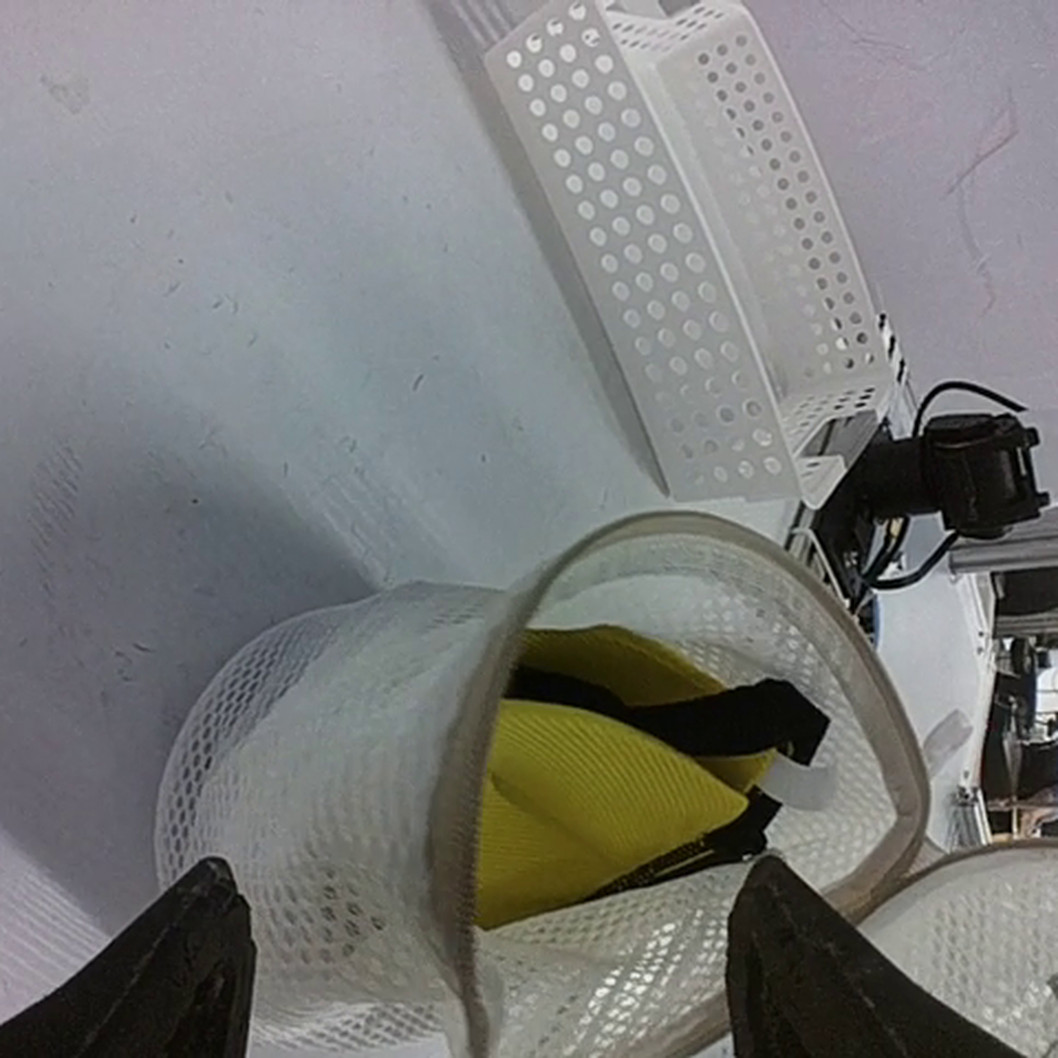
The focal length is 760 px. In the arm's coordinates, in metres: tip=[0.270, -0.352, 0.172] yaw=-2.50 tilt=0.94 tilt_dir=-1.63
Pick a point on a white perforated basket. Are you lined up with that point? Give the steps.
White perforated basket: pixel (702, 331)
Where the gripper would land if lowered straight down: (151, 770)
Offset right in the image ≈ 0.212 m
Offset up in the image ≈ 0.192 m
Image right, in the arm's axes = (cos(yaw), sin(yaw)) = (cos(-2.50), sin(-2.50)) = (-0.801, -0.598)
Image up, in the arm's axes = (-sin(yaw), cos(yaw)) = (0.598, -0.801)
Move = offset right · image right + offset up · image up = 0.212 · (-0.801, -0.598) + 0.192 · (0.598, -0.801) = (-0.055, -0.281) m
Goal = tip + move = (0.270, -0.352) + (-0.055, -0.281) = (0.215, -0.633) m
Length of the move = √((-0.055)² + (-0.281)²) = 0.286 m
Lined up (within 0.02 m)? 0.286 ≥ 0.02, so no
